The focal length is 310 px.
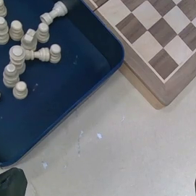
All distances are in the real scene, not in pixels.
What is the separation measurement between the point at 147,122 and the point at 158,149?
37 millimetres

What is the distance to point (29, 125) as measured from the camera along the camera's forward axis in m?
0.353

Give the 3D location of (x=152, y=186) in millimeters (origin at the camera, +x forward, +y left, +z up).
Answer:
(371, -68, -109)

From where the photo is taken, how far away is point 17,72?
0.351 metres

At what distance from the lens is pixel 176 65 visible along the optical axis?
393 millimetres

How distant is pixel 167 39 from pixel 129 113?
107 millimetres

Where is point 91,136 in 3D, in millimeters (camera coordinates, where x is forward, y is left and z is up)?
(369, 7, -46)

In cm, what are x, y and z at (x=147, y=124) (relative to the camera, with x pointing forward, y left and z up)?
(39.0, -6.3, -3.4)

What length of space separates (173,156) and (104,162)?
0.092 metres

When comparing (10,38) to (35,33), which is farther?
(10,38)

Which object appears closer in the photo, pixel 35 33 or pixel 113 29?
pixel 35 33

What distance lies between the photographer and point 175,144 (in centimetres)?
39.2

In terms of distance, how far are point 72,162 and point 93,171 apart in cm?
2.6

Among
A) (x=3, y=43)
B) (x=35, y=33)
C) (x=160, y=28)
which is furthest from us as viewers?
(x=160, y=28)

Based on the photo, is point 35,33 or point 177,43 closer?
point 35,33

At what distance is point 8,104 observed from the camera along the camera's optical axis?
35.4cm

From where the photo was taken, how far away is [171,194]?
1.226 feet

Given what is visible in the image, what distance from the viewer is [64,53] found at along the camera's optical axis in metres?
0.385

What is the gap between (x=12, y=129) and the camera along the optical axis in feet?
1.142

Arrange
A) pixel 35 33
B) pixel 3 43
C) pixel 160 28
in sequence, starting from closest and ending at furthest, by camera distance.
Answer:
1. pixel 35 33
2. pixel 3 43
3. pixel 160 28

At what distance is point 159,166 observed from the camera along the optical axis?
379 millimetres

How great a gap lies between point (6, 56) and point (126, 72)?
14.1cm
